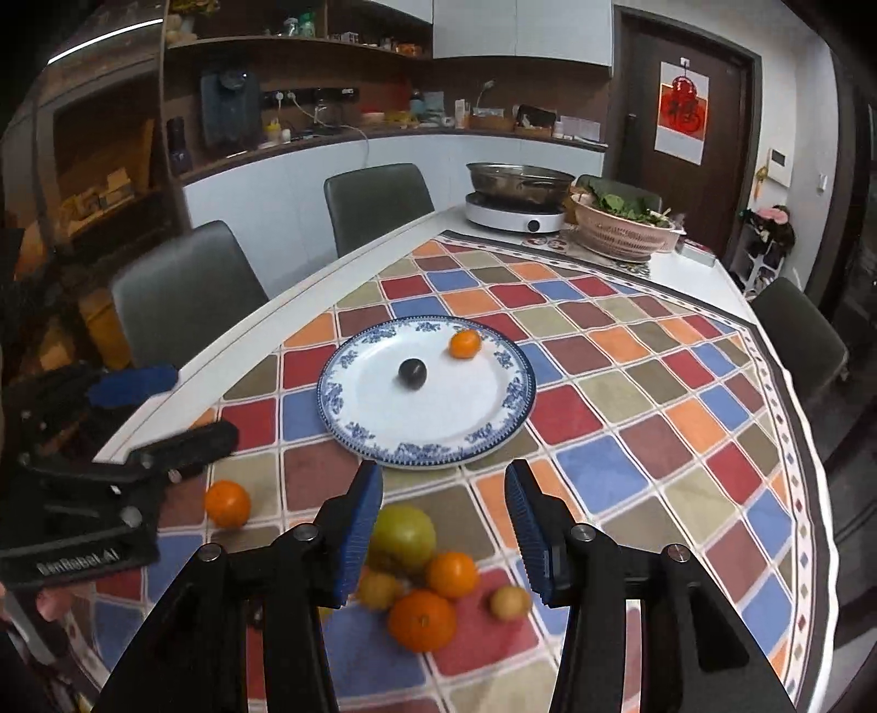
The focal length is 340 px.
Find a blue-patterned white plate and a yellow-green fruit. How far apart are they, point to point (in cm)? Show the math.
Blue-patterned white plate: pixel (470, 405), depth ≈ 32.0 cm
Yellow-green fruit: pixel (403, 536), depth ≈ 18.5 cm
Difference across the image ≈ 8.4 cm
Depth difference = 32.0 - 18.5 = 13.5 cm
Distance = √(difference across the image² + depth difference²) = √(8.4² + 13.5²) = 15.9 cm
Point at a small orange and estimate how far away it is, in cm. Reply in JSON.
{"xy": [421, 620], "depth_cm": 15.5}
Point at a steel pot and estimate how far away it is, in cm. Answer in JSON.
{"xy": [516, 184], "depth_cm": 62.1}
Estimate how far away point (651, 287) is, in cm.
54.7
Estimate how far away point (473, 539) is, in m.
0.23
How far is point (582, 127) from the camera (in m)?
1.44
